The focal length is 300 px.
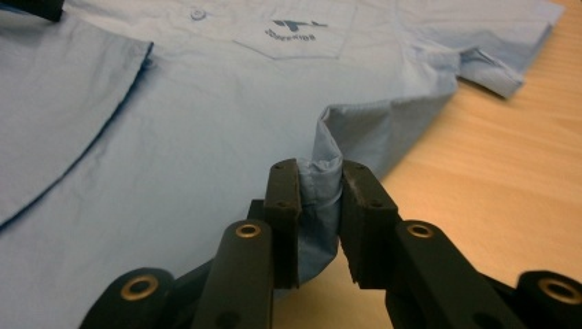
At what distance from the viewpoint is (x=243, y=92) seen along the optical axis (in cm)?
20.2

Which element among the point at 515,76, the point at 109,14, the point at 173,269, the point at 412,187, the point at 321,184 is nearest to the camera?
the point at 321,184

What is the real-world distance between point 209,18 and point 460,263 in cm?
27.0

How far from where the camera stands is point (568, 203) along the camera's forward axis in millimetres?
159

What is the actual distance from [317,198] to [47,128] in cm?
18.2

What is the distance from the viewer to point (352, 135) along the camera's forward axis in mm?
149

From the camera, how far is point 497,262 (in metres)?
0.139

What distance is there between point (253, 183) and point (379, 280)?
0.314ft

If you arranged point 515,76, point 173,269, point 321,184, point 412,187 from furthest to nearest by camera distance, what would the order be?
point 515,76 → point 412,187 → point 173,269 → point 321,184

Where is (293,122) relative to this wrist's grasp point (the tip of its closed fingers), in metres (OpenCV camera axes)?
(-0.007, -0.033, 0.075)

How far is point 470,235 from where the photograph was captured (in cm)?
14.7

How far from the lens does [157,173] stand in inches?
6.48

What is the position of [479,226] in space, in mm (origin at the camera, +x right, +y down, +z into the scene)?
(96, 32, 150)

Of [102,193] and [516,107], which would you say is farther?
[516,107]

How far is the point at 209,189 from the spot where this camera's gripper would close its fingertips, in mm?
70

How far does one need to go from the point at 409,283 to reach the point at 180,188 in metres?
0.129

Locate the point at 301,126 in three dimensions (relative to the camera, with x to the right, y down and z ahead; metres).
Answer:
(0.007, -0.023, 0.186)

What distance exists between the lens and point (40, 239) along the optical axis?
0.141 meters

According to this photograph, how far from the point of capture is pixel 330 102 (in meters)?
0.199

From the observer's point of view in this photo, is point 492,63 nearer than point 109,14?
Yes

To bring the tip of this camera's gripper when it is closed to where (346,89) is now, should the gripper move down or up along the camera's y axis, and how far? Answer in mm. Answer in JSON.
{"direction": "up", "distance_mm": 58}

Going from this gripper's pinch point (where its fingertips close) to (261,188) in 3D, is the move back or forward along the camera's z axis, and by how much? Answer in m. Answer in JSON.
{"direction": "forward", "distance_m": 0.047}

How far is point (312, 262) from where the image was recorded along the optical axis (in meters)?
0.100

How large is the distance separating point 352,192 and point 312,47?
182mm

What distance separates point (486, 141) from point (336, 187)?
0.140 meters

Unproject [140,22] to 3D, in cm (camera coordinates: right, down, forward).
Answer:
(-12.8, -12.1, 25.4)
